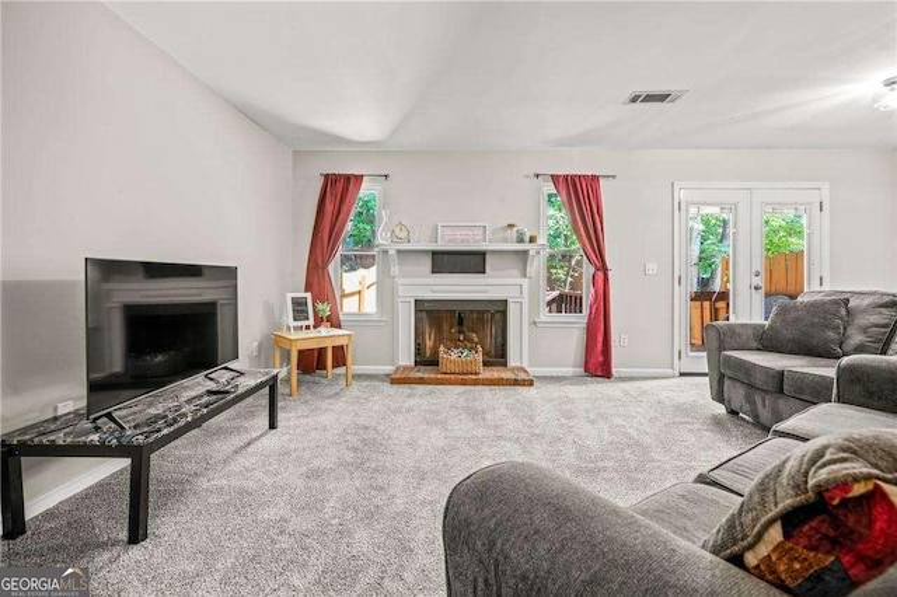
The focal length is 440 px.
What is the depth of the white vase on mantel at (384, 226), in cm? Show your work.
Edges: (383, 208), (383, 244)
Physical size ≈ 39.3 cm
Size in pixels = 244 − 208 = 36 px
Depth = focal length × physical size / size in pixels = 440 × 39.3 / 36 = 480.3 cm
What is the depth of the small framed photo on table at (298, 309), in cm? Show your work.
Edges: (302, 292), (302, 330)
Physical size ≈ 36.4 cm
Size in pixels = 330 − 292 = 38 px
Depth = focal length × physical size / size in pixels = 440 × 36.4 / 38 = 421.5 cm
